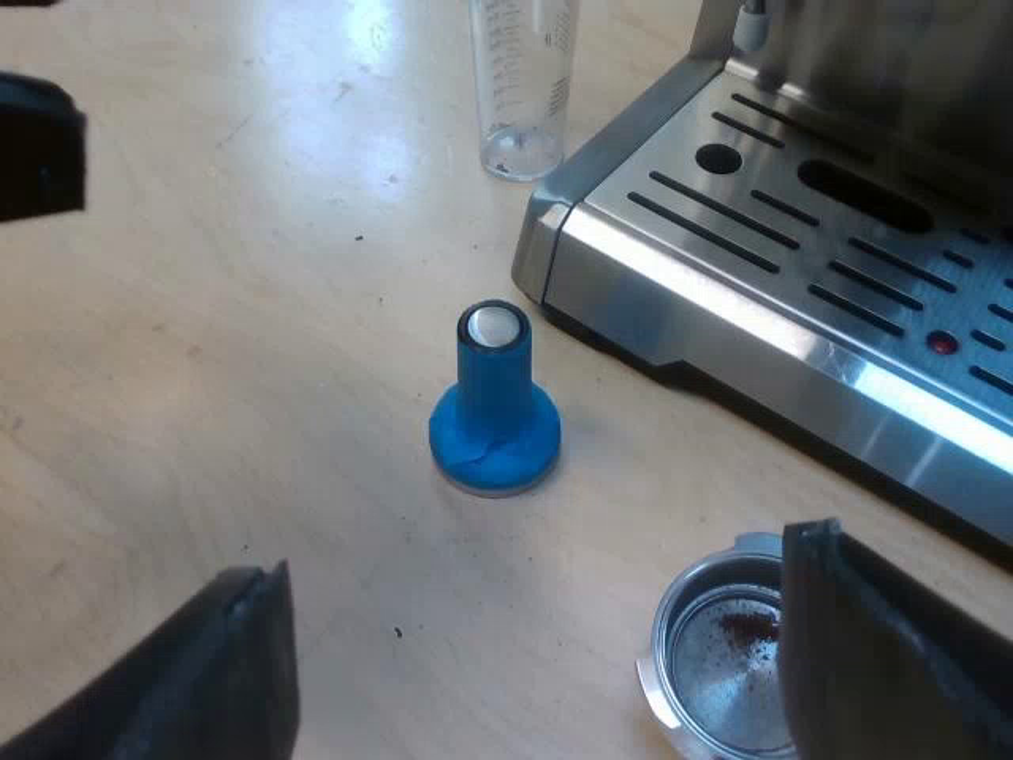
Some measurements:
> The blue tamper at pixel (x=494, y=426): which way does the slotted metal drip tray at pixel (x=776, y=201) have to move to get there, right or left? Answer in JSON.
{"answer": "left"}
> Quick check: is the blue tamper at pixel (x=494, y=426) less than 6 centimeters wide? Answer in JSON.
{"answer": true}
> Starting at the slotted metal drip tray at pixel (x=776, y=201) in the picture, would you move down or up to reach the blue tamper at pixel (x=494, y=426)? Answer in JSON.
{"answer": "down"}
